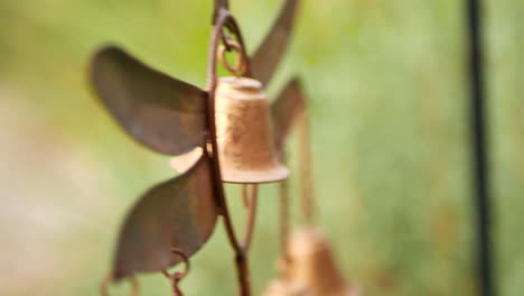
Q: Tell me the actual length of the hanging loop at pixel <239, 57>. Measure in centimetres.
A: 1.7 cm
Q: Would you mind estimating how wide the hanging loop at pixel <239, 57> is, in centimetres?
A: 1.0 cm
Q: From this vantage point, how far off is the blurred bell at pixel <245, 132>, in centimetres?
A: 32.8 cm
Q: How long is the metal wing at pixel <167, 222> from one end to the other, in centimetres?
A: 4.6 cm
Q: How long would the blurred bell at pixel <245, 132> be if I held it up to a ruler, in centimetres?
A: 3.9 cm
Q: Please determine how far apart the blurred bell at pixel <245, 132> and the hanging loop at pixel <239, 57> are. Measure in centimetres.
A: 3.2 cm
